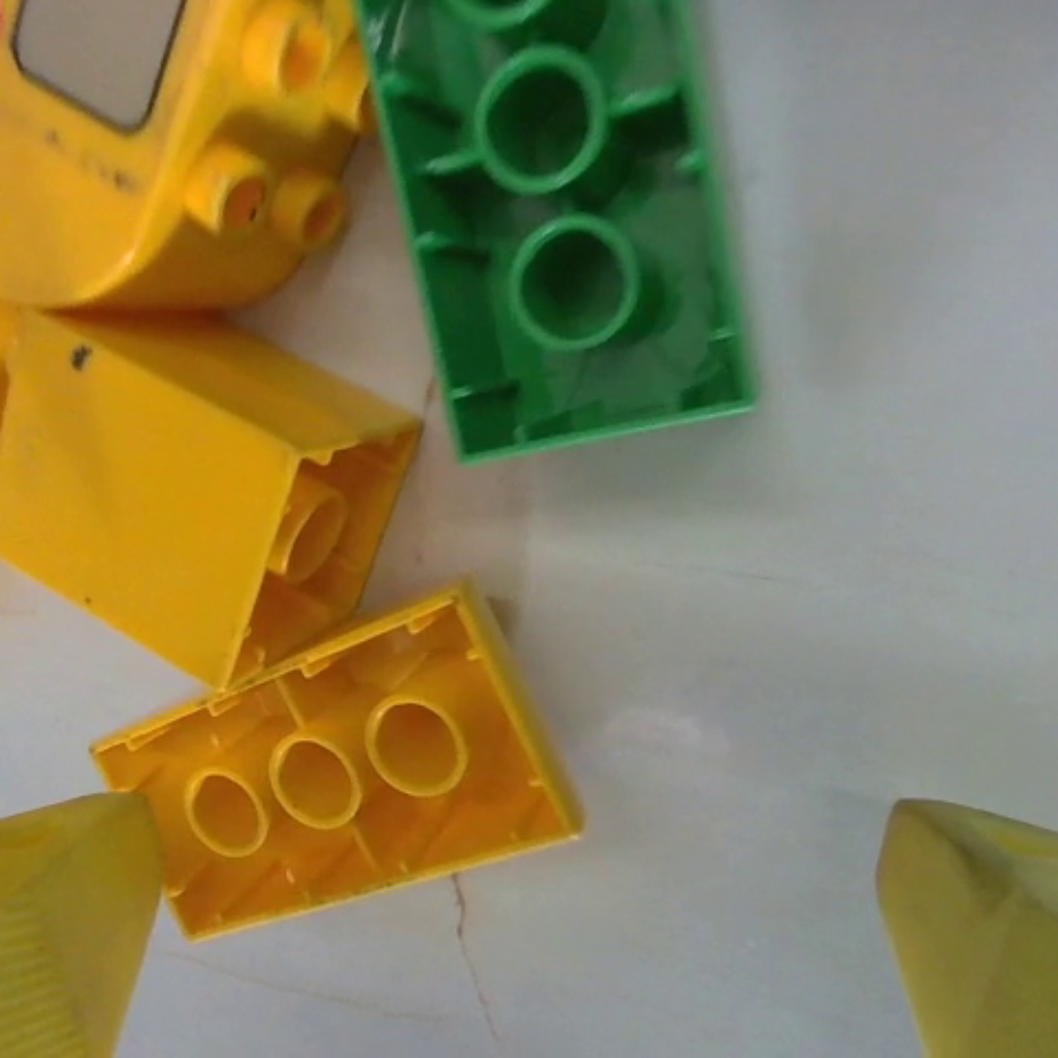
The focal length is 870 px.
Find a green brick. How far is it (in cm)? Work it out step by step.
Location: (545, 122)
Opposite edges: (410, 233), (717, 174)
Span in the image = √((717 - 410)² + (233 - 174)²) = 313 px
Real span ≈ 3.1 cm
Depth = focal length · real span / span in the image = 870 · 3.1 / 313 = 8.6 cm
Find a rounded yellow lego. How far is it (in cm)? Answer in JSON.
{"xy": [153, 166], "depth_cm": 8.7}
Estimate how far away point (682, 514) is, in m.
0.109
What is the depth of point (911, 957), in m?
0.089
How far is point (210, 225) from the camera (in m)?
0.091
